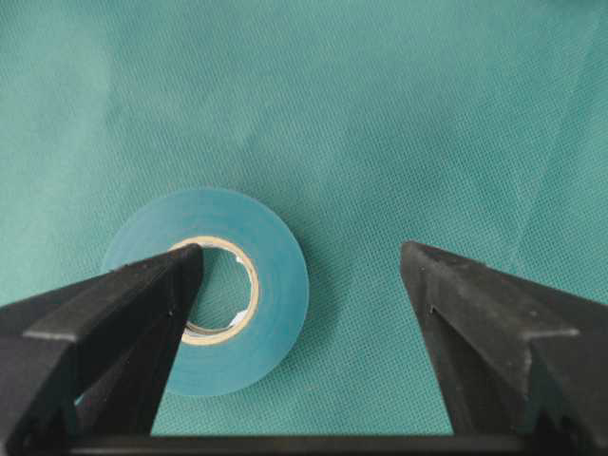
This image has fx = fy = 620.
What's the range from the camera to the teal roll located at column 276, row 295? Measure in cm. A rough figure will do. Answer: roughly 21cm
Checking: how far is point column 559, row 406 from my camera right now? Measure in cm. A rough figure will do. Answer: roughly 8cm
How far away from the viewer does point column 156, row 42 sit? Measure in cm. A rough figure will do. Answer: roughly 24cm
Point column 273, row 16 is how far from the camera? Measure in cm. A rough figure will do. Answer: roughly 24cm
